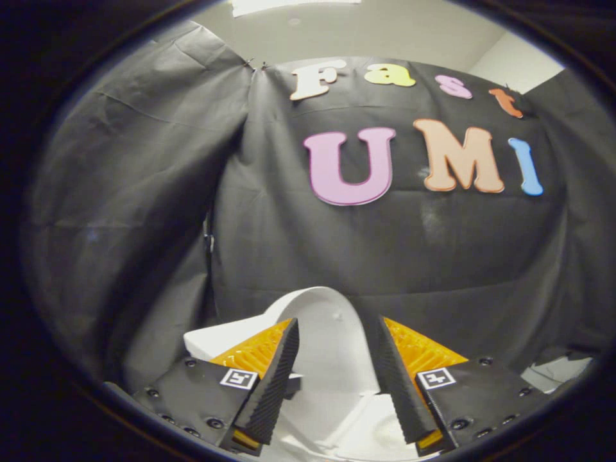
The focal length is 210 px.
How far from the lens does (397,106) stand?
0.588 m

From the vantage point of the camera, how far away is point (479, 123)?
0.502 m

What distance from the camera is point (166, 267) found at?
492 millimetres

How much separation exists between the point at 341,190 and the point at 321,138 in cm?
23.6

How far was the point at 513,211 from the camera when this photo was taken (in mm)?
467

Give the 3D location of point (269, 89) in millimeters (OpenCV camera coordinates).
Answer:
(-214, -744, 745)

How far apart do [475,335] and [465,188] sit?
0.599m

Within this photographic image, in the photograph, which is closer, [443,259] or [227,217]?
[443,259]

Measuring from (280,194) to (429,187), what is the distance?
47.3 centimetres

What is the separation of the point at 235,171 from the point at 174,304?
54.5 cm

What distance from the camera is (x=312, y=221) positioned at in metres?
0.641

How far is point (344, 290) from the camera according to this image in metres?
0.596

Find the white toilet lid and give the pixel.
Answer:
[329, 340]

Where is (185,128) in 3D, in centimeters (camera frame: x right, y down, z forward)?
(-42.2, -38.5, 52.2)

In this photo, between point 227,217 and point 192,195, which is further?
point 227,217

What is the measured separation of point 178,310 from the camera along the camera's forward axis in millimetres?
471

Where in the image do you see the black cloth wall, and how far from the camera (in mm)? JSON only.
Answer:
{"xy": [441, 256], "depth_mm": 539}

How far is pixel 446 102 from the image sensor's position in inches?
21.32
